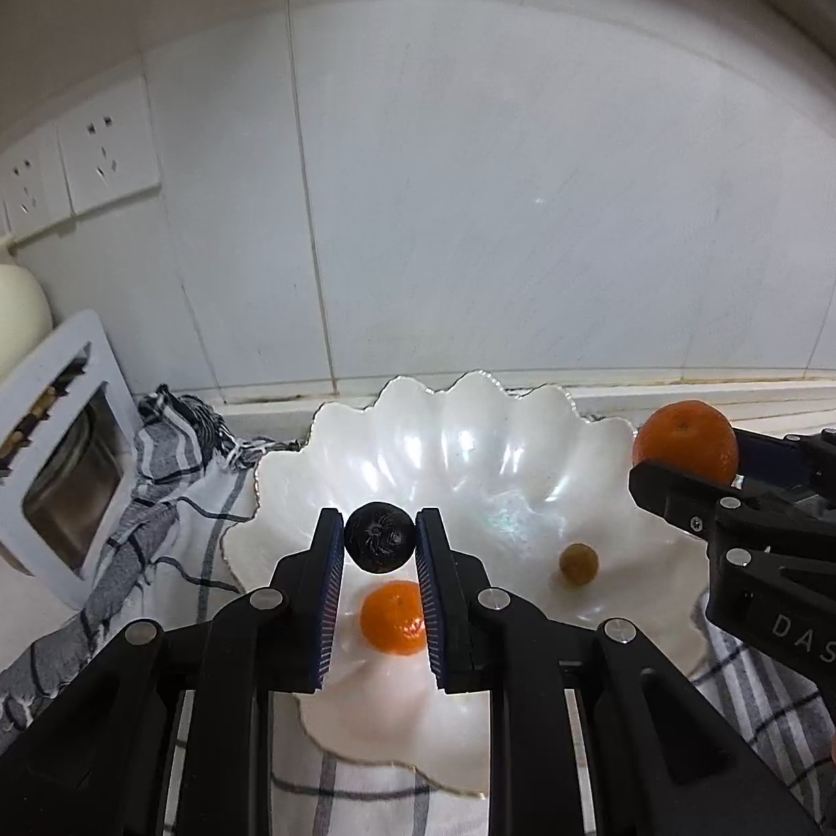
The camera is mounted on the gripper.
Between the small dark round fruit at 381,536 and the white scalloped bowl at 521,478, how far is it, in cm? 22.0
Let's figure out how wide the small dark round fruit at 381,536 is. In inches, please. 0.8
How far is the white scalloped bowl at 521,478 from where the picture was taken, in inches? 12.1
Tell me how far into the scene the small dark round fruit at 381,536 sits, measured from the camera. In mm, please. 118
